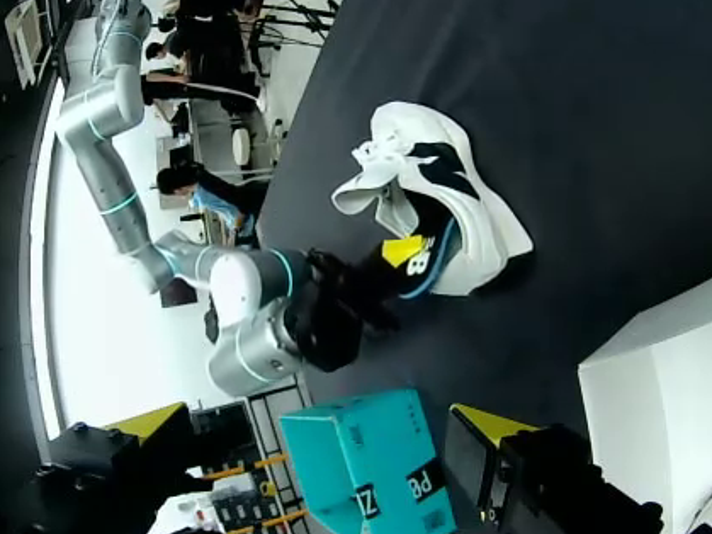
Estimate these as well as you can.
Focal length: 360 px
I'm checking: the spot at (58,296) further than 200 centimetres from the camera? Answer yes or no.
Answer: yes
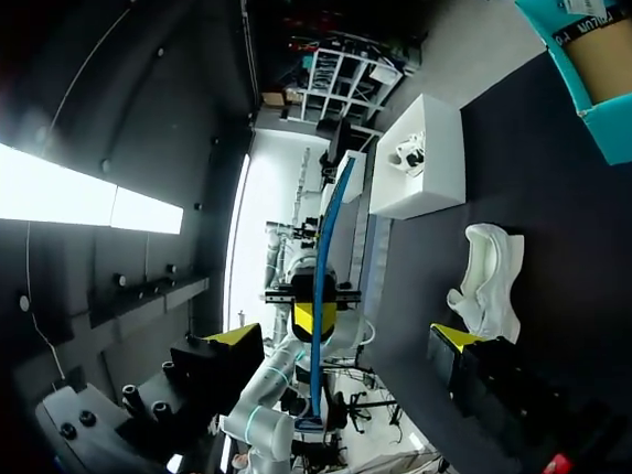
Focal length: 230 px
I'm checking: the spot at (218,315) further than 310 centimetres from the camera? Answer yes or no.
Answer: yes
